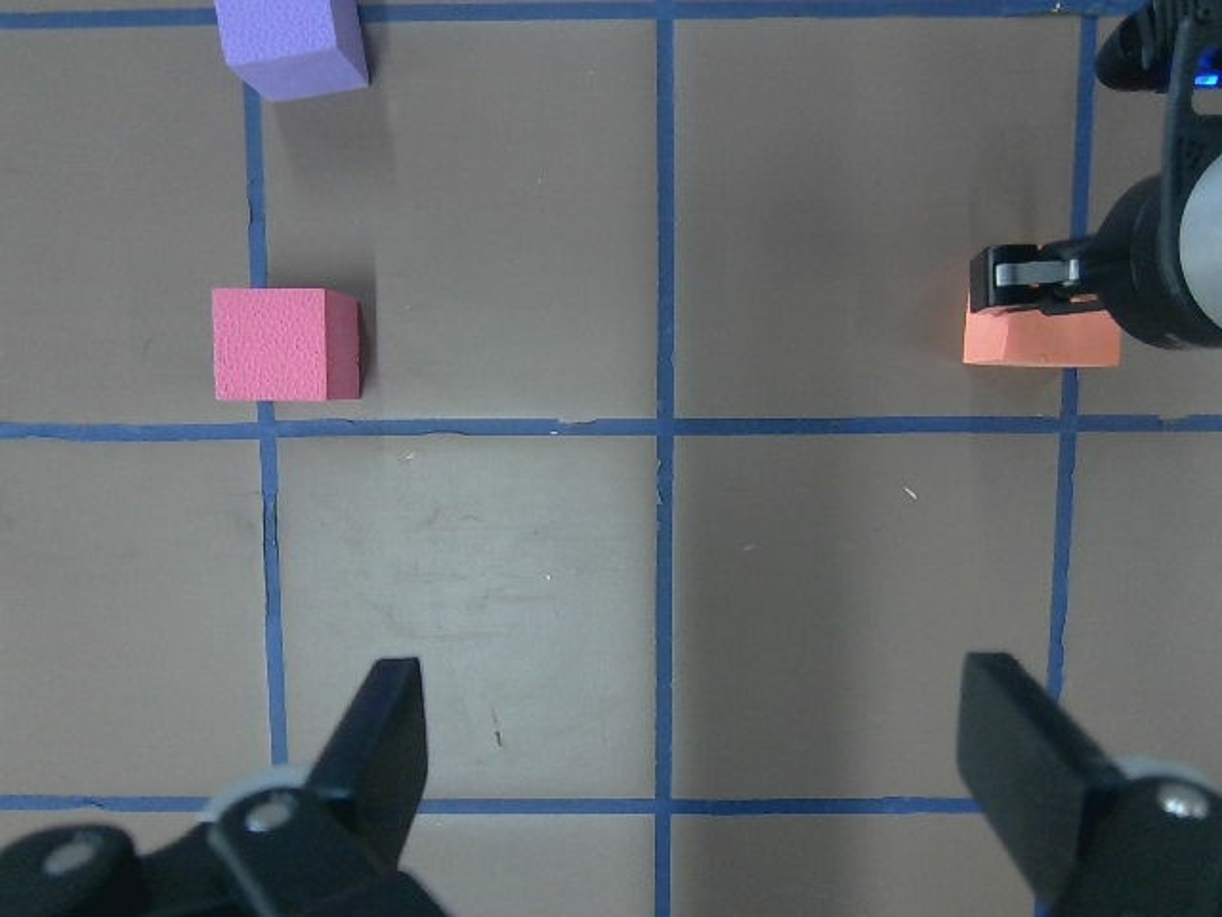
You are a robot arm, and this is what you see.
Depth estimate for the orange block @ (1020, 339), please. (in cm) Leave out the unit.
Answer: 46.5
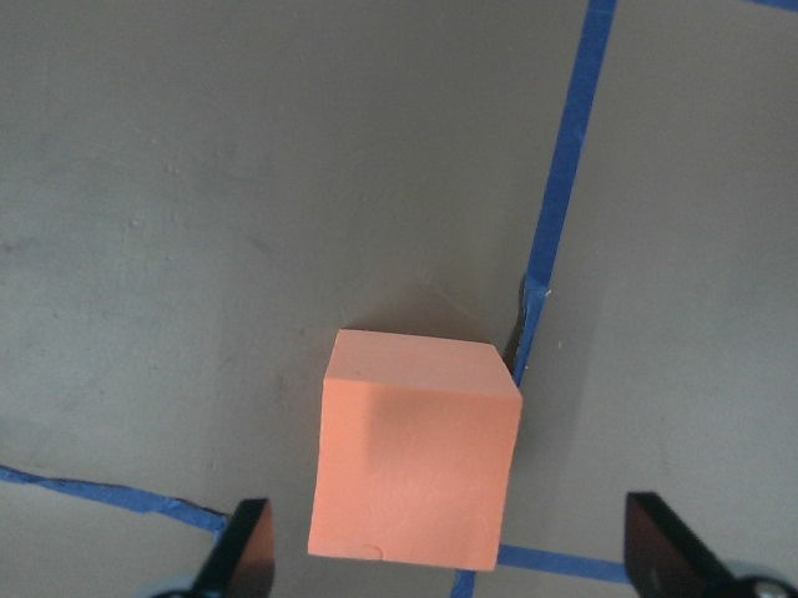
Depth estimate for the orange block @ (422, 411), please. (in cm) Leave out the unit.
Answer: 17.4
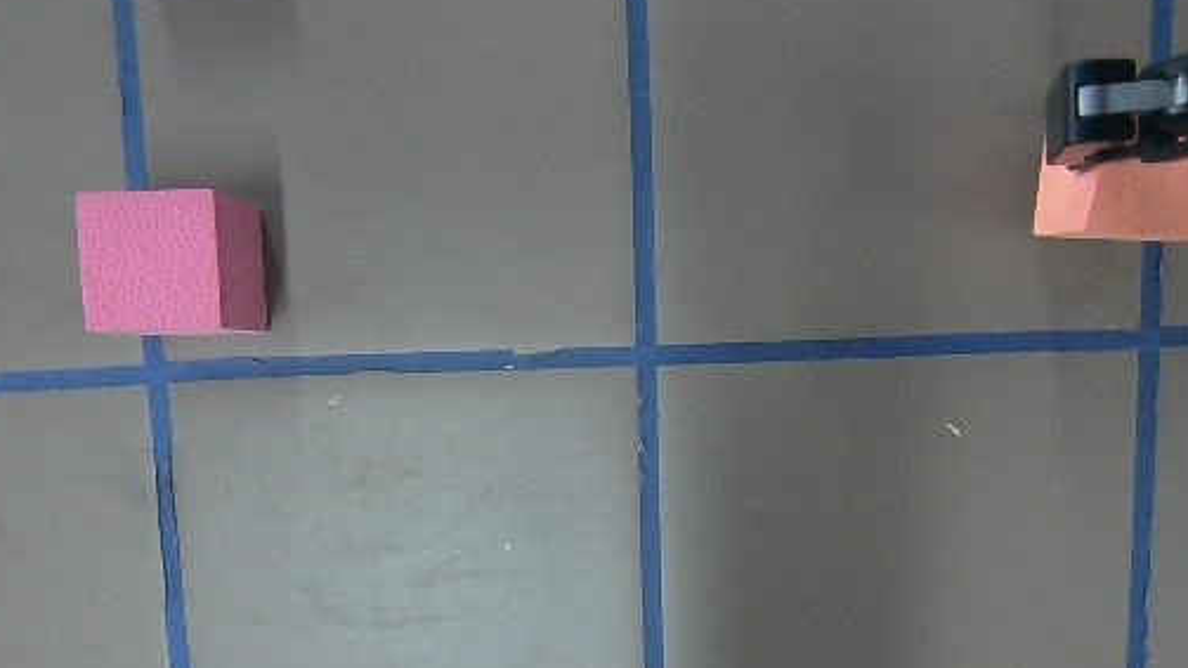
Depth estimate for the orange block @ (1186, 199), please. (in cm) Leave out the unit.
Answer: 44.8
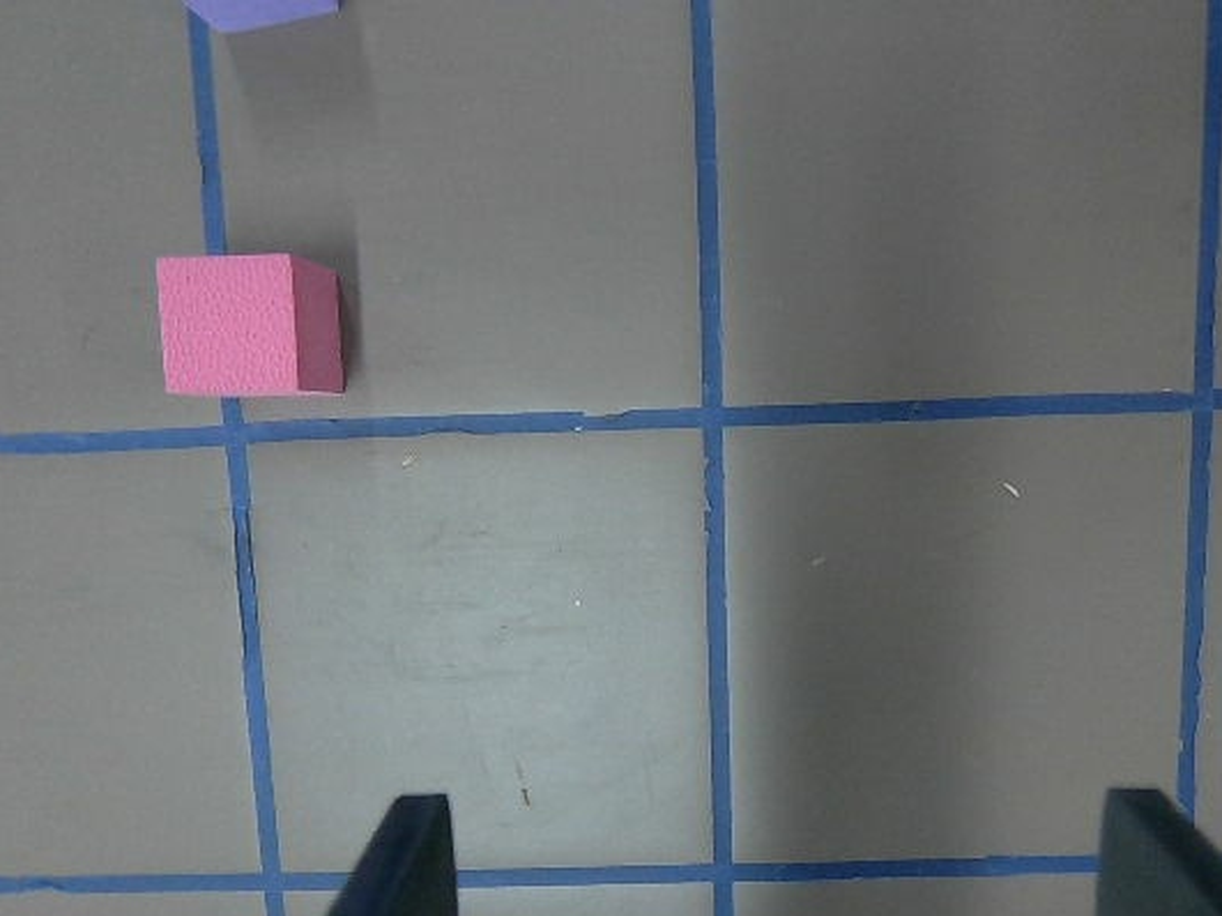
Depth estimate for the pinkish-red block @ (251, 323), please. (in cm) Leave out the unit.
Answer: 46.9
